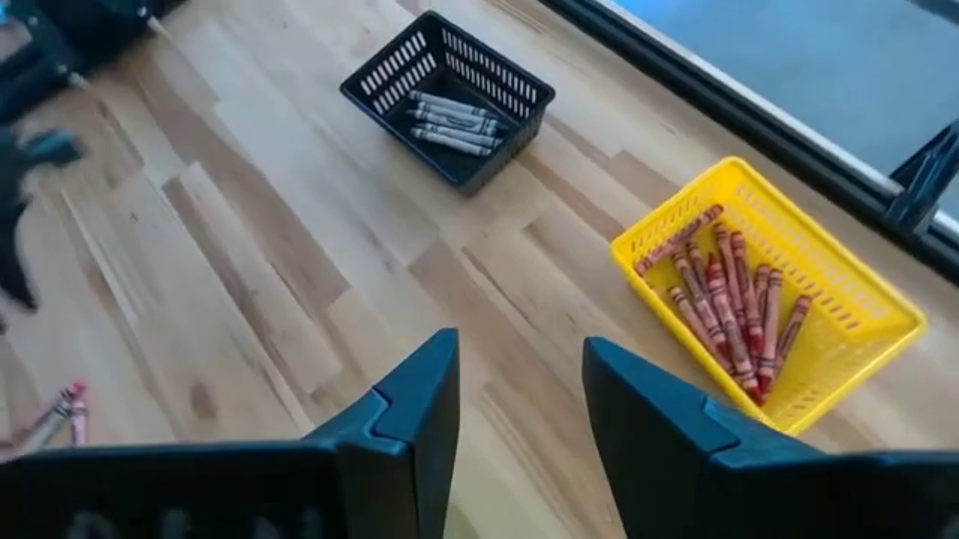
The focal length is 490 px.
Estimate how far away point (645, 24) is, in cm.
44.2
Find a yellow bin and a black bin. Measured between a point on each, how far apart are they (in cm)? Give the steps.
Yellow bin: pixel (863, 324), depth ≈ 31.0 cm
Black bin: pixel (435, 60), depth ≈ 45.4 cm
Offset across the image ≈ 37.2 cm
Depth offset = 45.4 − 31.0 = 14.4 cm
Distance = √(offset across the image² + depth offset²) = √(37.2² + 14.4²) = 39.9 cm
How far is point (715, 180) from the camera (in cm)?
33.8
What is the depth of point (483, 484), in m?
0.34
